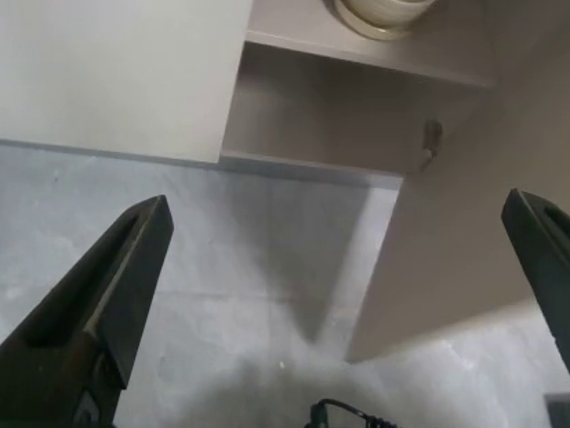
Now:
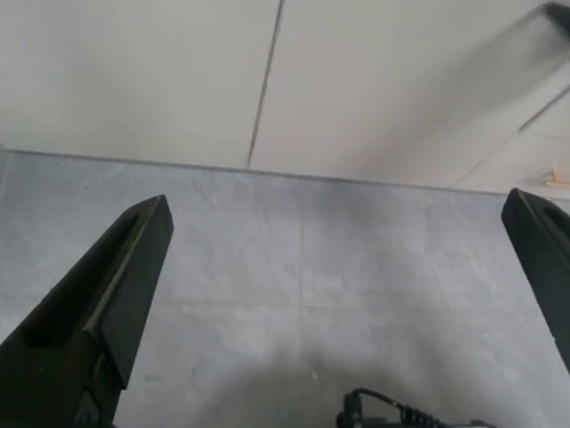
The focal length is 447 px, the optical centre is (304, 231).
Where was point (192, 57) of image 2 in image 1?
[169, 47]
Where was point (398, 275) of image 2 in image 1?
[363, 270]
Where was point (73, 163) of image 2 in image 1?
[44, 154]
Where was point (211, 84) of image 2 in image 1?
[187, 75]
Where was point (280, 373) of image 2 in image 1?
[248, 363]
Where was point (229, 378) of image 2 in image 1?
[198, 368]
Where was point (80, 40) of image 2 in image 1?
[60, 26]
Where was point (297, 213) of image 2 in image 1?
[267, 208]
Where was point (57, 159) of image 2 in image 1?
[27, 149]
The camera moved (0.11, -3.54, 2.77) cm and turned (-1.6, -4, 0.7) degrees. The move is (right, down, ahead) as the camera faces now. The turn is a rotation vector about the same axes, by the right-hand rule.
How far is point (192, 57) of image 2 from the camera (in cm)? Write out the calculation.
Same point in image 1: (169, 47)
Lens distortion: small
Without the rotation = (169, 47) rotated by (1.6, 4, -0.7) degrees = (199, 37)
Shift in y = 37 − 57 = -20 px
Pixels from centre = 37 − 231 = -194 px
Depth = (focal length × move down − pixels from centre × move ahead) / shift = (447 × (-3.54) − (-194) × 2.77) / (-20) = (-1582.38 − (-537.38)) / (-20) = -1045 / (-20) = 52.2 cm
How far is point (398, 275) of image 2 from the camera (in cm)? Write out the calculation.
Same point in image 1: (363, 270)
Lens distortion: small
Without the rotation = (363, 270) rotated by (1.6, 4, -0.7) degrees = (395, 257)
Shift in y = 257 − 275 = -18 px
Pixels from centre = 257 − 231 = 26 px
Depth = (focal length × move down − pixels from centre × move ahead) / shift = (447 × (-3.54) − 26 × 2.77) / (-18) = (-1582.38 − 72.02) / (-18) = -1654.4 / (-18) = 91.9 cm
